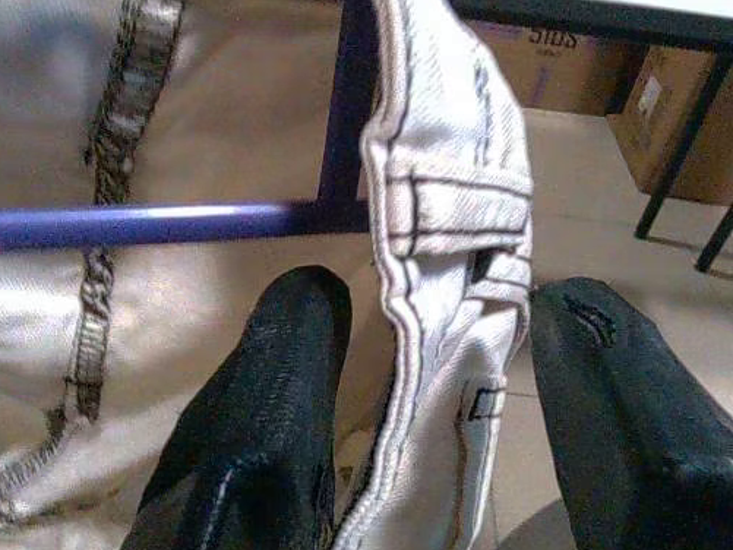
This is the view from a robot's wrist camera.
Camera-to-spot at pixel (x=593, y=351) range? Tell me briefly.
I'd say 7.6cm.
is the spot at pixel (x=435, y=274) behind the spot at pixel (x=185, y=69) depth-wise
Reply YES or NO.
NO
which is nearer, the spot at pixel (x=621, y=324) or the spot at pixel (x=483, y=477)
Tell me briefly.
I'd say the spot at pixel (x=621, y=324).
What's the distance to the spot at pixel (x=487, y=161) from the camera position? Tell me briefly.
9.4cm from the camera.
